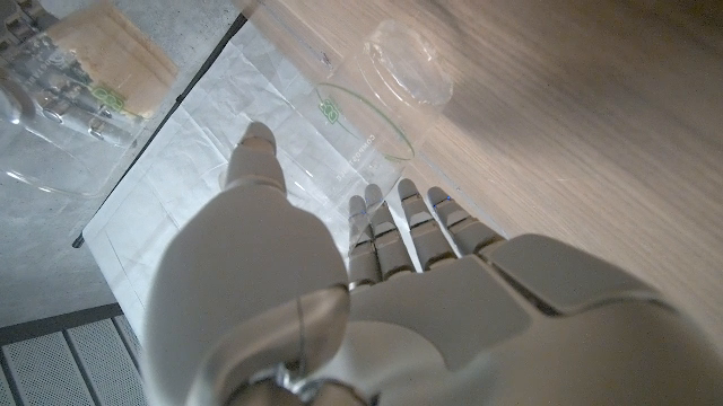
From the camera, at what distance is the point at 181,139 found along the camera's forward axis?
0.81m

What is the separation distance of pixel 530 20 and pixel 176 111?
1.01 metres

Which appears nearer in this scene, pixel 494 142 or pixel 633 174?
pixel 633 174

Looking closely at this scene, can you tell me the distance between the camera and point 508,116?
0.15 meters

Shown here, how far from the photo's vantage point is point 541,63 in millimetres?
112

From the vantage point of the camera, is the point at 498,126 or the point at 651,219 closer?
the point at 651,219

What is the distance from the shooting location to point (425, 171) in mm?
416

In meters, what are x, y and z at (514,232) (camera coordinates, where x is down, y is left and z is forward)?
(0.025, -0.183, 0.291)

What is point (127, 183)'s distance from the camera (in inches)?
33.07

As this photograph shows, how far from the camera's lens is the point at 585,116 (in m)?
0.11

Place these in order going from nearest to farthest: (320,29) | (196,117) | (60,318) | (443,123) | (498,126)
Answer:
1. (498,126)
2. (443,123)
3. (320,29)
4. (196,117)
5. (60,318)

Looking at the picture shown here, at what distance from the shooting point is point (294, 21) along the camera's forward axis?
15.13 inches

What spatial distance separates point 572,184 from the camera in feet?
0.51

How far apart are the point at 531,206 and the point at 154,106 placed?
331 millimetres

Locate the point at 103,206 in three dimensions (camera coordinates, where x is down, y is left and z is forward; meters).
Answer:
(-0.009, 0.858, 0.853)

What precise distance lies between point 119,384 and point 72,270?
53.7cm

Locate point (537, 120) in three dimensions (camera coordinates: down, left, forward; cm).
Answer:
(-4.5, -9.9, 13.8)

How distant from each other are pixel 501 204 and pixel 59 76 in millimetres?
383

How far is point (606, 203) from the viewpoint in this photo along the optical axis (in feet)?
0.47

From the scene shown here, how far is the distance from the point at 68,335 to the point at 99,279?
0.831 feet

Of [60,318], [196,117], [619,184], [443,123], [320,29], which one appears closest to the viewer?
[619,184]

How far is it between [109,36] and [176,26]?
0.81 m

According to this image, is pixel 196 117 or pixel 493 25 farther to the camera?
pixel 196 117
